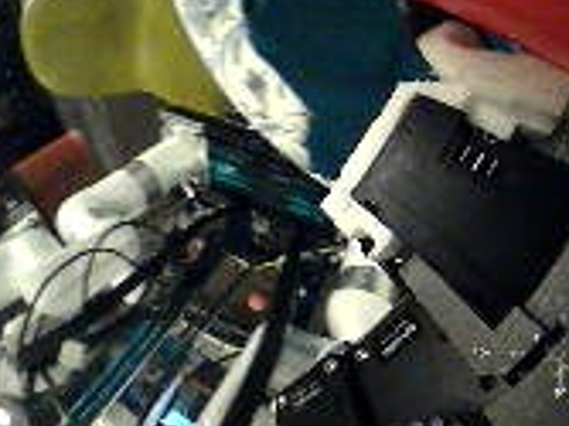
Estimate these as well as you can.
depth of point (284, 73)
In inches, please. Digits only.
11.0
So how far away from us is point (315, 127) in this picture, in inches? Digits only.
12.2
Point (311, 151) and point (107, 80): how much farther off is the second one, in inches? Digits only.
14.4
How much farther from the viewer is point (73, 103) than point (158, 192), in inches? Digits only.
57.6
